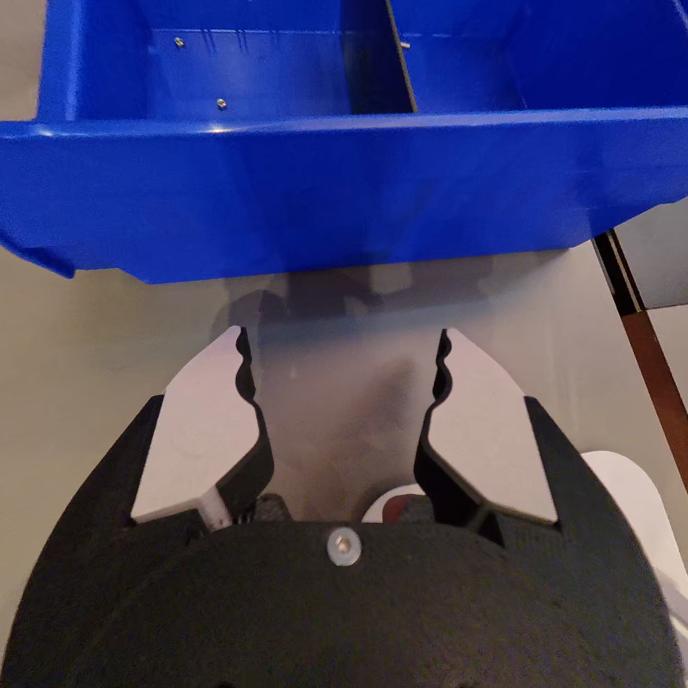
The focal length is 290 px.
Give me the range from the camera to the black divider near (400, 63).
11.1 cm
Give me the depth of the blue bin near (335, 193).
9.7 cm
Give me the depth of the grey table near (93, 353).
14.9 cm
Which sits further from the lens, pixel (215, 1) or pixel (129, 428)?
Pixel (215, 1)
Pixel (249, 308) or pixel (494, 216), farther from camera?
Pixel (249, 308)
